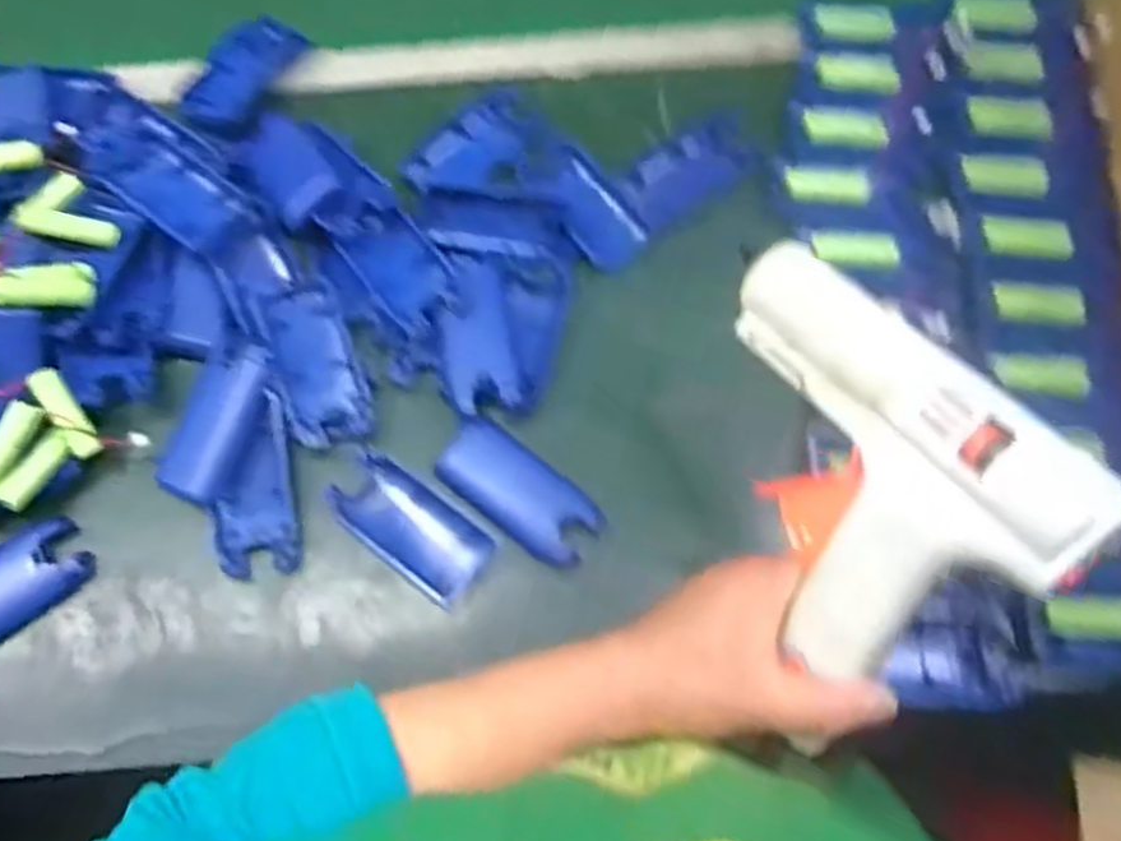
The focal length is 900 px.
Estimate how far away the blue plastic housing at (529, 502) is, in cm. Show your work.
Endpoints: (462, 424), (599, 534)
Physical size ≈ 9.7 cm
Apparent size = √((599 − 462)² + (534 − 424)²) = 176 px
Depth = focal length × physical size ÷ apparent size = 900 × 9.7 ÷ 176 = 49.6 cm
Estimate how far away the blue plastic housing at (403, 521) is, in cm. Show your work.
Endpoints: (331, 489), (464, 595)
Physical size ≈ 9.4 cm
Apparent size = √((464 − 331)² + (595 − 489)²) = 170 px
Depth = focal length × physical size ÷ apparent size = 900 × 9.4 ÷ 170 = 49.8 cm
